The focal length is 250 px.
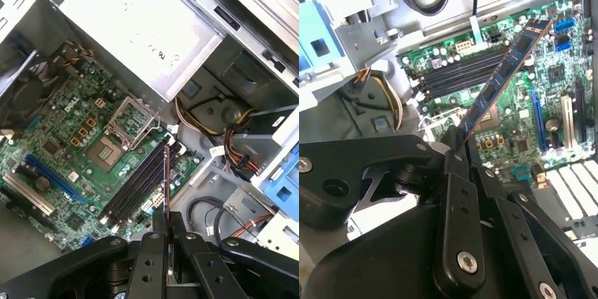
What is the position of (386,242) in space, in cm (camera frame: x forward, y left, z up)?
(6.6, 1.7, -2.5)

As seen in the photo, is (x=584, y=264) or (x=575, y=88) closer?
(x=584, y=264)

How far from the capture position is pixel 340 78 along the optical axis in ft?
0.634

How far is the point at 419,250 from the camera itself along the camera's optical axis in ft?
0.225

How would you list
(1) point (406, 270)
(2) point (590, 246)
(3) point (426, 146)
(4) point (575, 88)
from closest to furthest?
(1) point (406, 270), (3) point (426, 146), (2) point (590, 246), (4) point (575, 88)

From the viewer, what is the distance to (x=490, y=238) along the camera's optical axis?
0.083 meters

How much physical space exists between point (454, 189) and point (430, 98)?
27.6 centimetres

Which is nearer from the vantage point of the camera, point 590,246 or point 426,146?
point 426,146

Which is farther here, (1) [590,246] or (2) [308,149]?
(1) [590,246]

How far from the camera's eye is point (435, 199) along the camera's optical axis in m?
0.097

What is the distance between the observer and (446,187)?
0.090 metres

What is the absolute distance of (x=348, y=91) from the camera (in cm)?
36.1

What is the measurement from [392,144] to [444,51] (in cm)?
25.0

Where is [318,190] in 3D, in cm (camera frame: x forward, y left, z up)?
(6.6, 3.5, -1.1)

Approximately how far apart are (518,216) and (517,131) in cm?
30.6

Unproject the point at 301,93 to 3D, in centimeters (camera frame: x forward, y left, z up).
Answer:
(20.4, 12.2, 4.6)

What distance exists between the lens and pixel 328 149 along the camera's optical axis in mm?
80

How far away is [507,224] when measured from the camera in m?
0.083

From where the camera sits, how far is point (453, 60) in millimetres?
318

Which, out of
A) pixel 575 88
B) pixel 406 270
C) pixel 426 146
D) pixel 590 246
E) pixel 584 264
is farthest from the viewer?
pixel 575 88

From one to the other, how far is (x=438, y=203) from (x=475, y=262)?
0.099 ft

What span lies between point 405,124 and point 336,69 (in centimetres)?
18.2

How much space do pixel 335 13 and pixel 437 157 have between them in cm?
13.9
